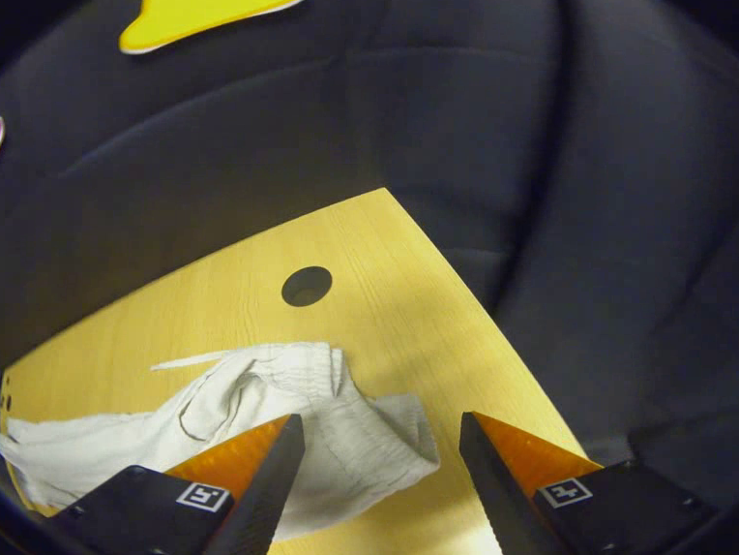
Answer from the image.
(1) Which is farther away in this picture, the spot at 480,370 or the spot at 197,276?
Solution: the spot at 197,276
(2) Tell me the distance from the viewpoint to the spot at 263,105. Use mm.
Solution: roughly 241 mm
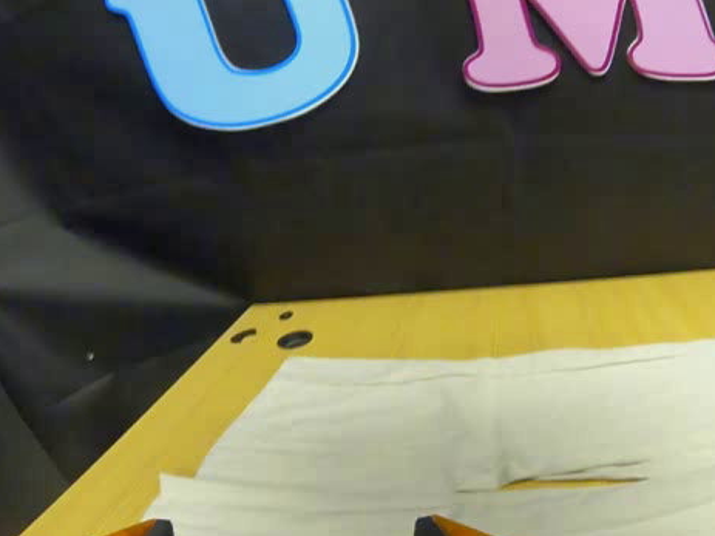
(3) Tell me the distance from the viewpoint to the spot at 528,388. Use mm.
Solution: roughly 471 mm
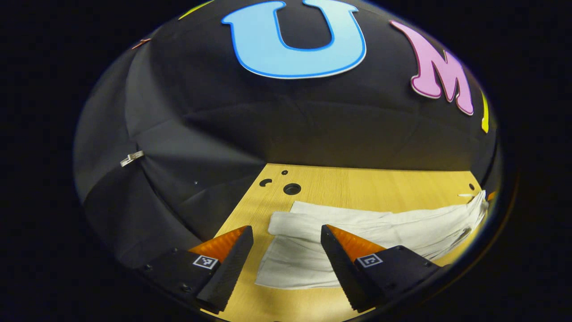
(4) Tell me the distance from the viewpoint to the spot at 222,158. Use mm.
Solution: roughly 499 mm
